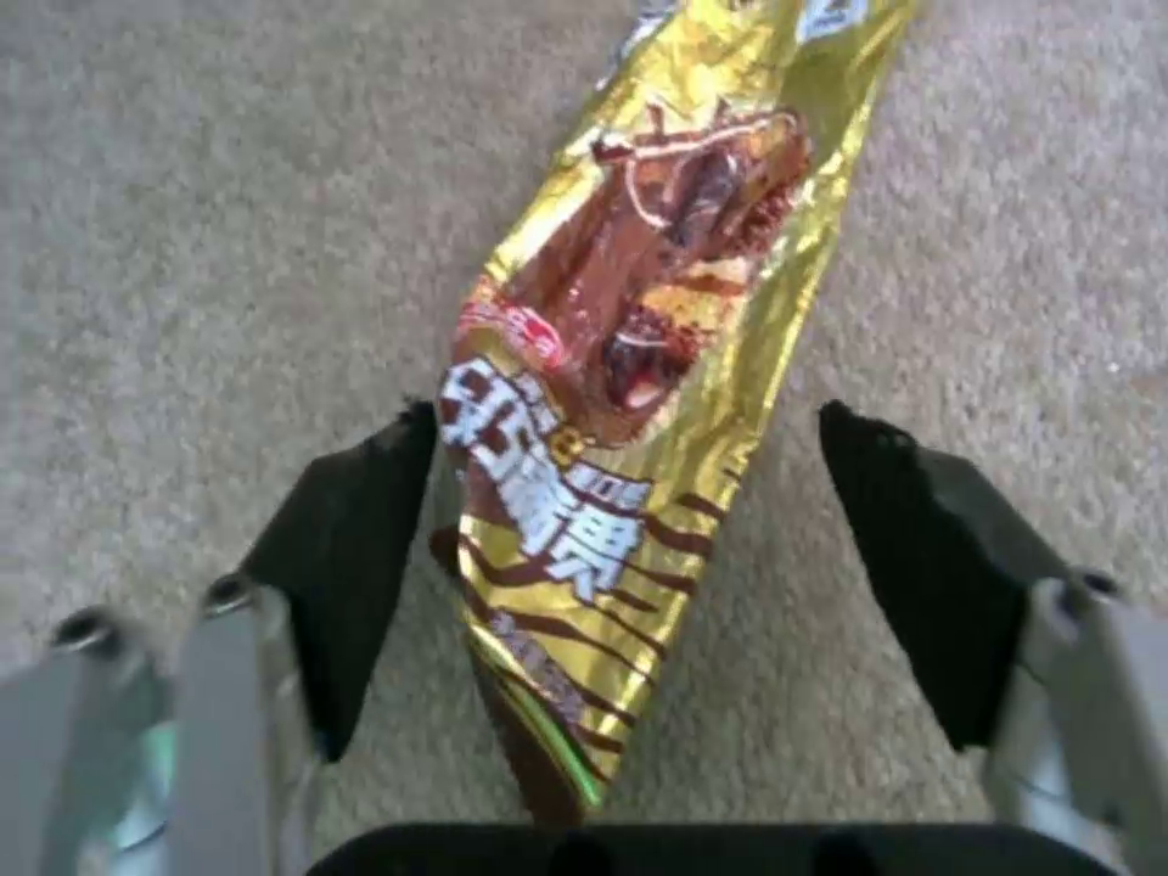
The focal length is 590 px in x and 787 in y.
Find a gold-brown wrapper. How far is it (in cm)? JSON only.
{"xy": [634, 314], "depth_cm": 14.1}
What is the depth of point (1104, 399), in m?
0.16
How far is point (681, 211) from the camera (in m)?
0.15
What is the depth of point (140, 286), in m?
0.14
